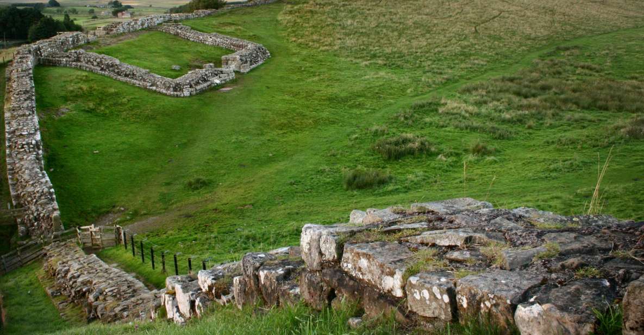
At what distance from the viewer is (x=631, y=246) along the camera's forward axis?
7000mm

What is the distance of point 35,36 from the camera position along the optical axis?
62.7m

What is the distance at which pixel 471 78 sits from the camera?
48188 mm

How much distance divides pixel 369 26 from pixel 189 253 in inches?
2110

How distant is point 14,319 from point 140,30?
43.7m

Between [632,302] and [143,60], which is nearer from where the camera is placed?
[632,302]

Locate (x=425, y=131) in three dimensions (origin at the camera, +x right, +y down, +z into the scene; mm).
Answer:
(6790, -2341, 32969)

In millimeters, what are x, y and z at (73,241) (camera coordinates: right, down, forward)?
(-10620, 3149, 21438)

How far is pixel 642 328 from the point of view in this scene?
480cm

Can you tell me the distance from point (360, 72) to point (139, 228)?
30562mm

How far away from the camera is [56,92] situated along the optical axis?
3538cm

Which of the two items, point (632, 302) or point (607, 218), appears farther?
point (607, 218)

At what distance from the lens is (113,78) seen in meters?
39.5

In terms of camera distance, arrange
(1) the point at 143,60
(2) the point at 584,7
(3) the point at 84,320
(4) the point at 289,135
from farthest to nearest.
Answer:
(2) the point at 584,7 > (1) the point at 143,60 > (4) the point at 289,135 > (3) the point at 84,320

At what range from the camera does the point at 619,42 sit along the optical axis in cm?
5969

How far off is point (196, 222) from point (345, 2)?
62.1 metres

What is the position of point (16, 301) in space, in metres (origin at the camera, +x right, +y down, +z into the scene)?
(-10.57, 4.61, 17.31)

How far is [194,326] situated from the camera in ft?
30.4

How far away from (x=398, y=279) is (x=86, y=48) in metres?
45.4

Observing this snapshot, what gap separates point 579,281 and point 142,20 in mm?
56070

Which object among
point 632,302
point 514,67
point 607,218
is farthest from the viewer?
point 514,67

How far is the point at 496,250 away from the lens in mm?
7559

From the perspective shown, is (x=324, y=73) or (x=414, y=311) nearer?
(x=414, y=311)
